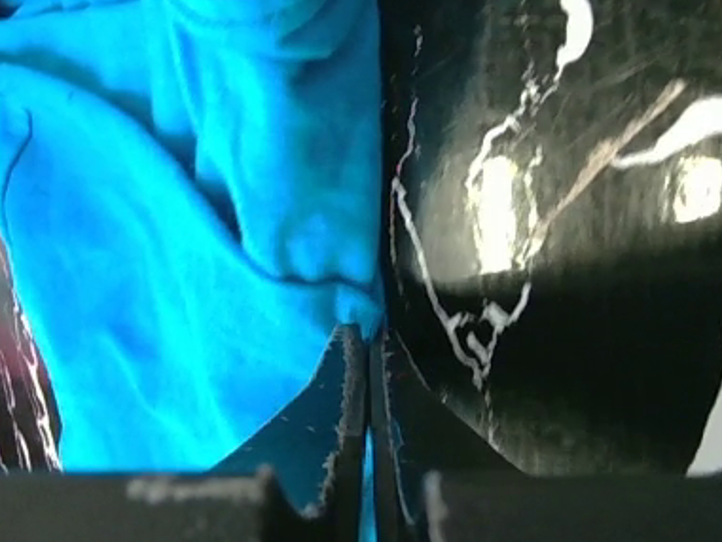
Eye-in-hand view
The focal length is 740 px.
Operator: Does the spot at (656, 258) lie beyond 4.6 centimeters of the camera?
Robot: Yes
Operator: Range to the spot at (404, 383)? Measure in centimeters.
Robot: 11.0 centimeters
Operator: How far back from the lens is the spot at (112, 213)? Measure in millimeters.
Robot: 225 millimeters
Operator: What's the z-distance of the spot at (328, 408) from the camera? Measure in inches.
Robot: 3.9 inches
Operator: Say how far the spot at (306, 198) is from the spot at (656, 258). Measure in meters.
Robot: 0.066 meters
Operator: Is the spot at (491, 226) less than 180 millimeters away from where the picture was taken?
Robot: Yes
